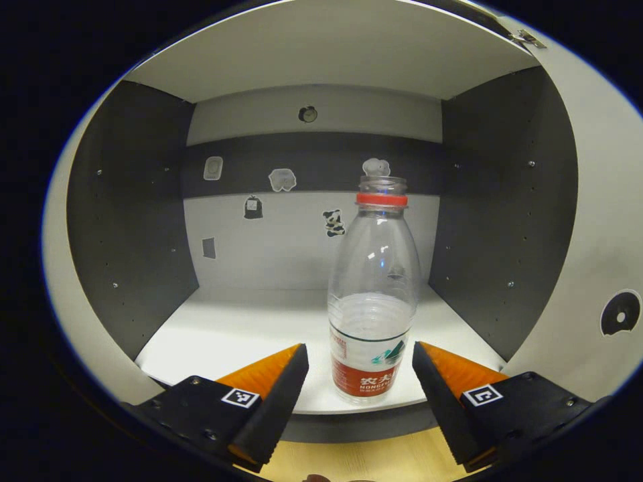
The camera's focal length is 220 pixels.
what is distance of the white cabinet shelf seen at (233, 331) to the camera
0.273 metres

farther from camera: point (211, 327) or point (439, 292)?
Point (439, 292)

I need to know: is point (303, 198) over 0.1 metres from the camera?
Yes

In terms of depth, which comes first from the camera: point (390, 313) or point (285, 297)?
Point (390, 313)

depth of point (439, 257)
0.350 metres

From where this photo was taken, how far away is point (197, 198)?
0.347 metres

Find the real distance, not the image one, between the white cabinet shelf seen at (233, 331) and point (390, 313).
0.258 metres

